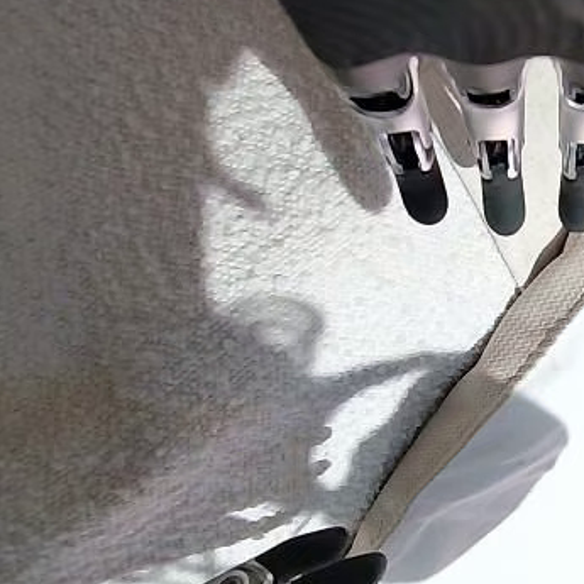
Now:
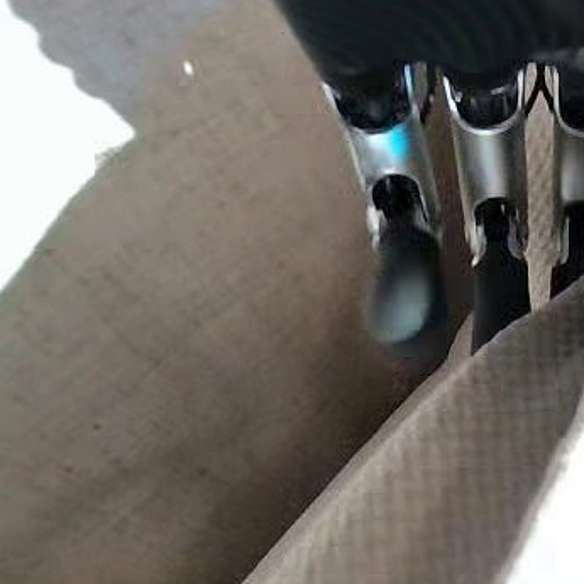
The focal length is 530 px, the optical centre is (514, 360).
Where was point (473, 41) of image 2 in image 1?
on the gripper
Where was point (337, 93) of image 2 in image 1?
on the gripper
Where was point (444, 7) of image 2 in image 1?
on the gripper
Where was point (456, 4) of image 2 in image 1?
on the gripper
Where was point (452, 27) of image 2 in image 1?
on the gripper
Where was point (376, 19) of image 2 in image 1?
on the gripper
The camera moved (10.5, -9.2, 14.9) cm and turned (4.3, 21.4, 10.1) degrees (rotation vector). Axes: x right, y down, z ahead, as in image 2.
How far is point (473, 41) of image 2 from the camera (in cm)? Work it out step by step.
Same point in image 1: it moves with the camera, so can't triangulate
Estimated depth ≈ 7.1 cm
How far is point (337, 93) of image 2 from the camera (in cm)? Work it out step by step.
Same point in image 1: it moves with the camera, so can't triangulate
Estimated depth ≈ 10.2 cm
